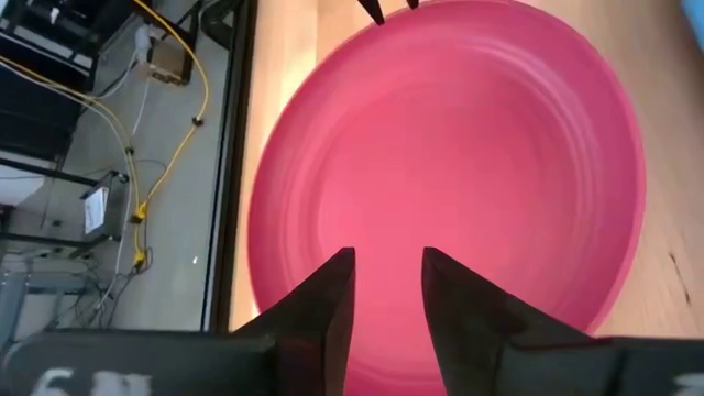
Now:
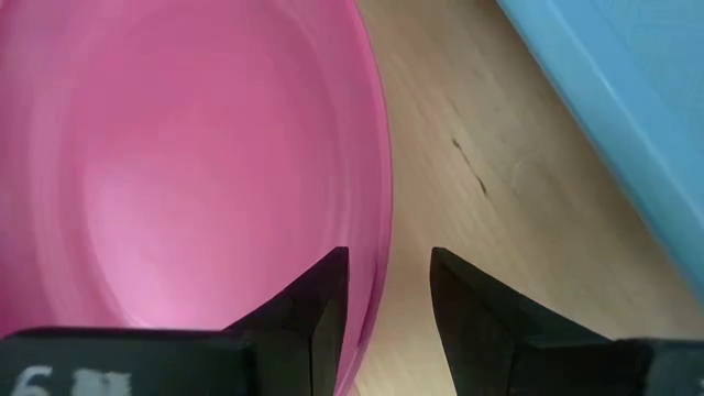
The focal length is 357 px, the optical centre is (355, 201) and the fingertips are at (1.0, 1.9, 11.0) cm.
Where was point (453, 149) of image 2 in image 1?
[669, 262]
